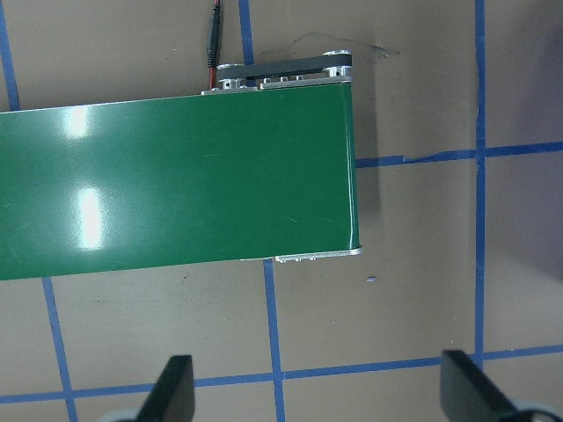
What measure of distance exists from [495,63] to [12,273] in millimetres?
518

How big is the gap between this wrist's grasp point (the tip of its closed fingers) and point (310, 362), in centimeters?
33.8

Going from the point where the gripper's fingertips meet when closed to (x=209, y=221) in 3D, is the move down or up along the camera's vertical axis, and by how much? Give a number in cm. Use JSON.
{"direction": "up", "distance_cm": 4.8}

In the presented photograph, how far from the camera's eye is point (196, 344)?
1.534 feet

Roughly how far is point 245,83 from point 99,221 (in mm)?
185

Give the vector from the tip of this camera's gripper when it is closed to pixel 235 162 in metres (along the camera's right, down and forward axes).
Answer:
(-0.057, -0.102, 0.208)

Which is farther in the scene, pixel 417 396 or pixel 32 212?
pixel 417 396

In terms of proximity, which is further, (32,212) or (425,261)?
(425,261)

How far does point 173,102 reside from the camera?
0.357 metres

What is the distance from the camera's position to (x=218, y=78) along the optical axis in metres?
0.380

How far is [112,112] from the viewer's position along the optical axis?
1.176 ft

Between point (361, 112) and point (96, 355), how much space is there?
405 mm

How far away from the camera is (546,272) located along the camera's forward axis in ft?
1.520

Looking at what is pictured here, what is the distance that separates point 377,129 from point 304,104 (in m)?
0.108

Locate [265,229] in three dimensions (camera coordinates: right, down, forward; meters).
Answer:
(-0.020, 0.019, 0.376)

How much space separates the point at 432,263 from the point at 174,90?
13.25 inches

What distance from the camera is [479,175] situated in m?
0.442

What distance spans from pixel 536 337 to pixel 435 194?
21.6cm

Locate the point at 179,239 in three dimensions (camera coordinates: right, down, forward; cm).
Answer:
(-9.9, 2.9, 37.5)

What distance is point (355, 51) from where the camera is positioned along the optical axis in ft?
1.365

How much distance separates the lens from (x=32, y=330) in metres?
0.459

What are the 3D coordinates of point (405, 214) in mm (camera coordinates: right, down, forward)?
(131, 7, 447)

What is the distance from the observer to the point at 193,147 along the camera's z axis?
36.5 centimetres

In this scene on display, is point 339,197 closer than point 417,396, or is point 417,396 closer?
point 339,197

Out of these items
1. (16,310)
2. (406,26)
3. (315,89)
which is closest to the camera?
(315,89)

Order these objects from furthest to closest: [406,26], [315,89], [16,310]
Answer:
[16,310]
[406,26]
[315,89]

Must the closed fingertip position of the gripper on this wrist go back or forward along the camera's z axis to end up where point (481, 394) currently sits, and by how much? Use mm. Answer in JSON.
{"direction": "back", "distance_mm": 44}
